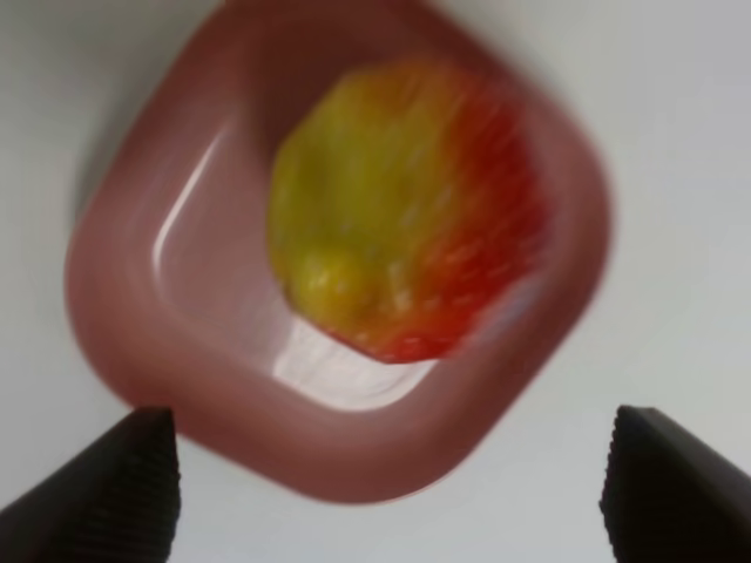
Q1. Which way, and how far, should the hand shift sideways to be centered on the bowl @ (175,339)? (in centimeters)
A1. 5.8 cm to the left

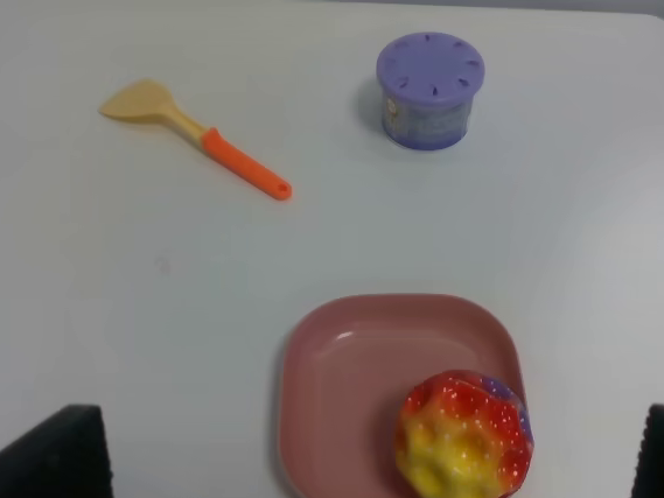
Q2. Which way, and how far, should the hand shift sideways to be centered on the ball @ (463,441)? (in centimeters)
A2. 4.9 cm to the right

